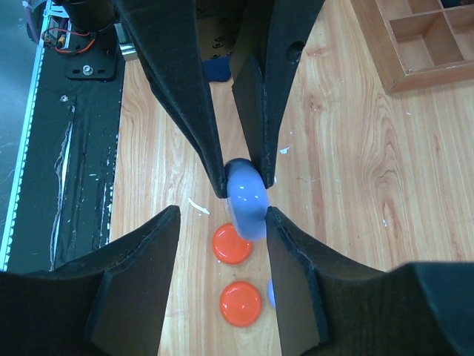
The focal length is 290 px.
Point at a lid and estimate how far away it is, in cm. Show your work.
Position in the image: (241, 300)
Edges: (241, 281), (241, 326)
Span in the image = 326 - 281 = 45 px
True span: about 4.8 cm
Depth = focal length * true span / span in the image = 290 * 4.8 / 45 = 30.9 cm
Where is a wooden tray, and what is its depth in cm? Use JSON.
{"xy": [420, 41], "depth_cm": 43.8}
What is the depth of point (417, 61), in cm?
43.0
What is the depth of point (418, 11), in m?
0.438
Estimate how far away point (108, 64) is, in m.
0.409
